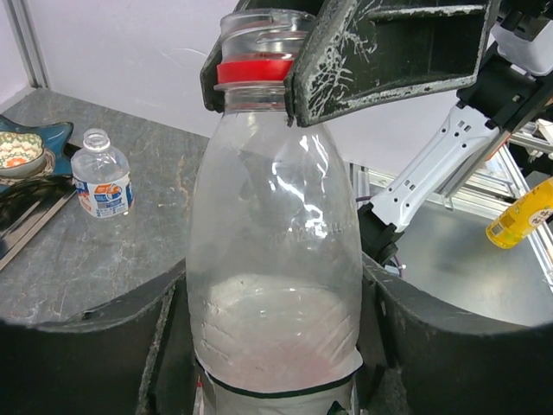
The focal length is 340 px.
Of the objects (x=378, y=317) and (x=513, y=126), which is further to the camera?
(x=513, y=126)

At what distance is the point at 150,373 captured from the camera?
72mm

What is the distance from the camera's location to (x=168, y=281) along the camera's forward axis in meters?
0.100

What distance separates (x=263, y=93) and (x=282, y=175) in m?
0.023

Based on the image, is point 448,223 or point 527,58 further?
point 448,223

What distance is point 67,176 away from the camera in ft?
1.880

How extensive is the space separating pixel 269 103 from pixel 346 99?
21mm

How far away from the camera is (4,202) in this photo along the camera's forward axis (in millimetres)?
543

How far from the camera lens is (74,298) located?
0.475 meters

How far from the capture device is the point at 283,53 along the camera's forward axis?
88mm

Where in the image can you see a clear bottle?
(276, 260)

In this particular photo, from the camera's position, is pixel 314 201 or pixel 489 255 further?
pixel 489 255

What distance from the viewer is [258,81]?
0.089 m

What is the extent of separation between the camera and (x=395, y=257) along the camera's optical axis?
0.665m

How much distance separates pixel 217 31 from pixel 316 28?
2.184 feet

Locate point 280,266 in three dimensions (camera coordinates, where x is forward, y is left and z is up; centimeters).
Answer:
(8.9, 0.0, -1.5)

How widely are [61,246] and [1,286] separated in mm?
89

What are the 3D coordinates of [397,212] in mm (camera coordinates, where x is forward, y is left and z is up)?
(495, -170, -5)
